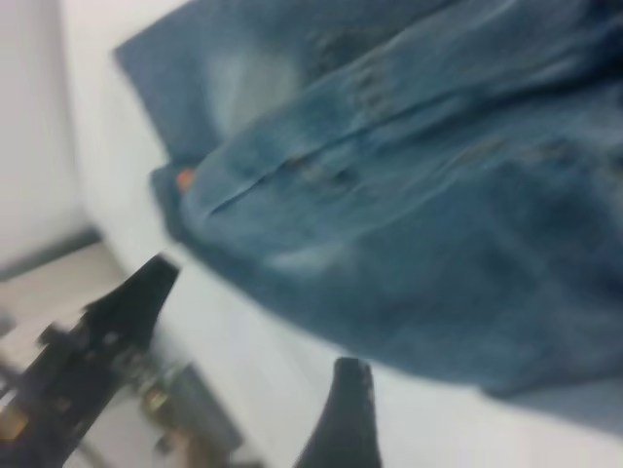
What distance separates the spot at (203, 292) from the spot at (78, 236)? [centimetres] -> 43.9 centimetres
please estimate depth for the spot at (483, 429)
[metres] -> 0.363 metres
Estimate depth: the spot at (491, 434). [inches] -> 14.1 inches
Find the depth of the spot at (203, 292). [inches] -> 27.8 inches
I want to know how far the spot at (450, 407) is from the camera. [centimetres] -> 38.0 centimetres
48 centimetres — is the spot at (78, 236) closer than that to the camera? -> no
